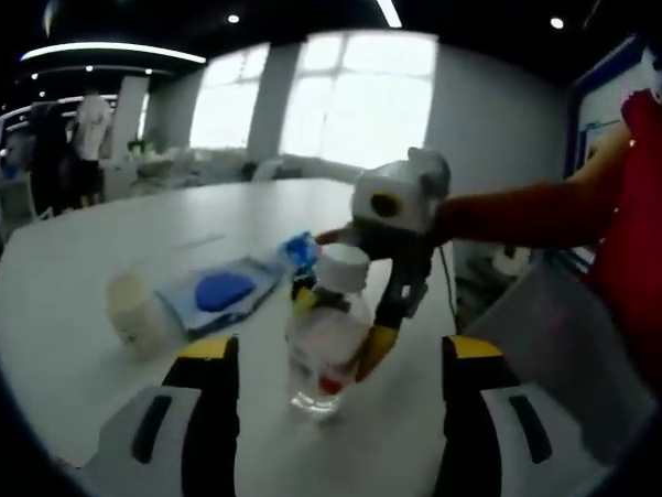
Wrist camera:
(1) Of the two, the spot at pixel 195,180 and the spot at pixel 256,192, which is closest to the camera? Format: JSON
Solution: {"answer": "spot at pixel 256,192"}
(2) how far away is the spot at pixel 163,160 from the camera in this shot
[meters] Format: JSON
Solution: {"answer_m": 2.38}
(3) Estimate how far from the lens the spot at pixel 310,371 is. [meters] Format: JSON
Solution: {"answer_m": 0.15}
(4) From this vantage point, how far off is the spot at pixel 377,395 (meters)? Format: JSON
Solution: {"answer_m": 0.22}
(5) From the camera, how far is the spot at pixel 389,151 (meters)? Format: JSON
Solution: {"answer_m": 2.26}
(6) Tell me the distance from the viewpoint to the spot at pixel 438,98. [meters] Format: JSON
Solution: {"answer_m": 1.82}
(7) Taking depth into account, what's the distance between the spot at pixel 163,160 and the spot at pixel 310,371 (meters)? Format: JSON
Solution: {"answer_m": 3.40}
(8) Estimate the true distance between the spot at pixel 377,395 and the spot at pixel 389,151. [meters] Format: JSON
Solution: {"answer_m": 2.42}
